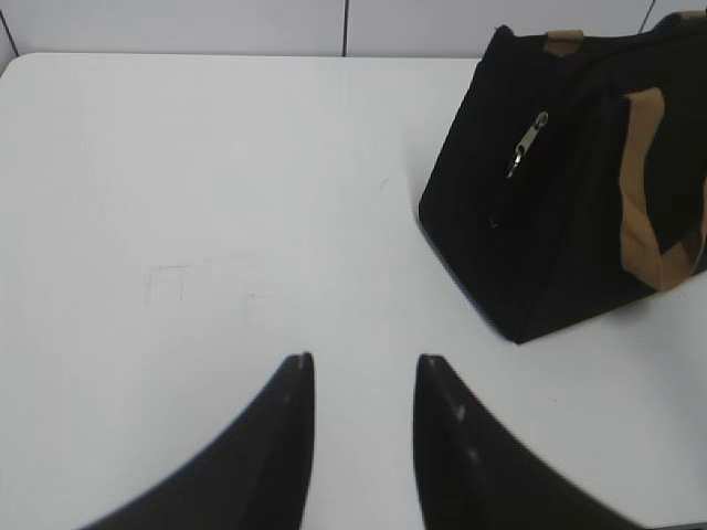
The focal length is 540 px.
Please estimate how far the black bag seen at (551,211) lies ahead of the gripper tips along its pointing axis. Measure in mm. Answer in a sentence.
Measured along the approach axis, the fingertips are short of the black bag seen at (551,211) by 236 millimeters.
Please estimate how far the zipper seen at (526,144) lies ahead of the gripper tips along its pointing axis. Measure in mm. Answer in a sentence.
Measured along the approach axis, the fingertips are short of the zipper seen at (526,144) by 248 millimeters.
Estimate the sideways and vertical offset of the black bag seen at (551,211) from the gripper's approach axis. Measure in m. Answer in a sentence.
It's 0.122 meters right and 0.027 meters down in the gripper's frame.
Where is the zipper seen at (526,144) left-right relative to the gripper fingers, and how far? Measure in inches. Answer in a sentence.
The off-center distance of the zipper seen at (526,144) from the gripper centerline is 4.1 inches right.
